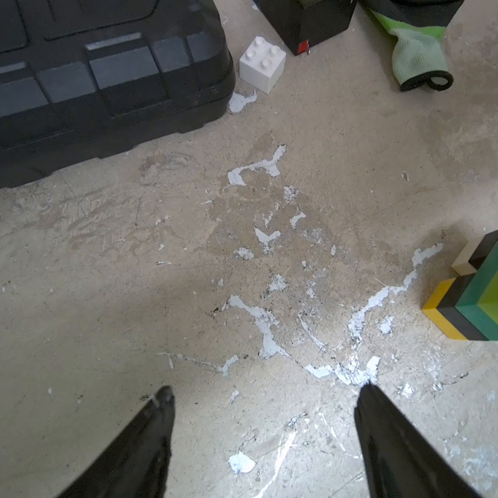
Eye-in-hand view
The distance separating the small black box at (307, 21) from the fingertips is 28.7 cm.
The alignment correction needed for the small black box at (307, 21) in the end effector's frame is 3.1 cm to the right and 14.2 cm up.
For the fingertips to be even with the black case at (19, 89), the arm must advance 11.5 cm.
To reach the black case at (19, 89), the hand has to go left.
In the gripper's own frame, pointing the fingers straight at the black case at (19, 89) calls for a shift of 14.2 cm to the left and 9.0 cm up.
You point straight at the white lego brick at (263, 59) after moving 0.8 cm to the left and 11.3 cm up.
